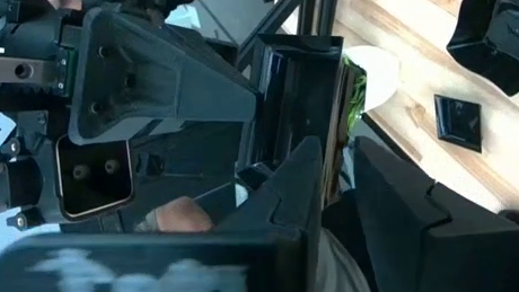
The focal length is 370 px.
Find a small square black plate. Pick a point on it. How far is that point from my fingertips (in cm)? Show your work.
Where the fingertips would meet: at (345, 155), depth ≈ 10.9 cm
Small square black plate: at (458, 113), depth ≈ 43.0 cm
Forward = object depth - fingertip depth = 43.0 - 10.9 = 32.1 cm
Right of the fingertips ≈ 16.5 cm
Down from the fingertips ≈ 0.6 cm
Distance = sqrt(forward^2 + right^2 + down^2) = sqrt(32.1^2 + 16.5^2 + 0.6^2) = 36.1 cm
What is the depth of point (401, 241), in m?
0.069
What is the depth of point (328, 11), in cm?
58.8
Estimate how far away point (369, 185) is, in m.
0.087
